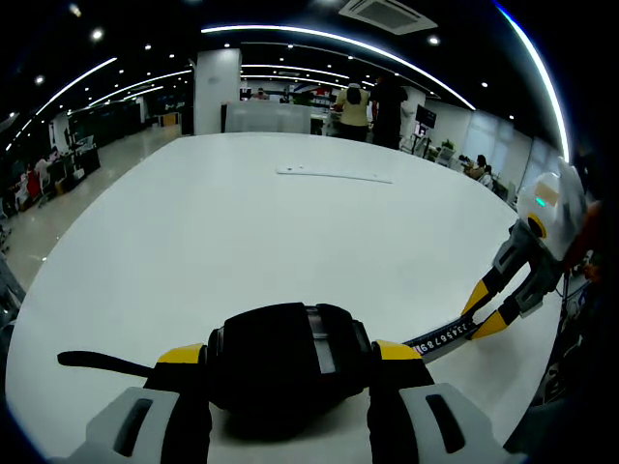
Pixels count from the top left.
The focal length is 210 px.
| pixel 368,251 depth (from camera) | 25 centimetres |
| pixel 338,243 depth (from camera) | 26 centimetres |
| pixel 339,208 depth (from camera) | 33 centimetres |
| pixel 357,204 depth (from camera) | 35 centimetres |
